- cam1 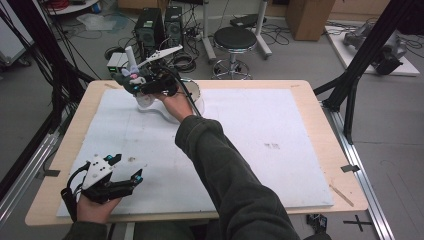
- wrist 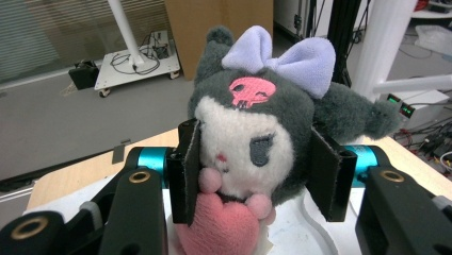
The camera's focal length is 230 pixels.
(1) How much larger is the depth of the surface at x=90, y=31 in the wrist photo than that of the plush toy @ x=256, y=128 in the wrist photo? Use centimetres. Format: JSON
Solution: {"result_cm": 200}
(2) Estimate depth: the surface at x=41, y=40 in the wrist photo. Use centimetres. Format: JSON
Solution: {"result_cm": 201}
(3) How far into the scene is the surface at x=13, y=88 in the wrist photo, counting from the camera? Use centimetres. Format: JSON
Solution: {"result_cm": 210}
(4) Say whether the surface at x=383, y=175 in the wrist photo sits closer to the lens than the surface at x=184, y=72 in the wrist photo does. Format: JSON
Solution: {"result": true}
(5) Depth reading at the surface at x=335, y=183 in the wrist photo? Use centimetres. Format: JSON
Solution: {"result_cm": 7}
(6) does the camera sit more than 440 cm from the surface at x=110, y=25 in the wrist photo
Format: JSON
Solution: {"result": false}
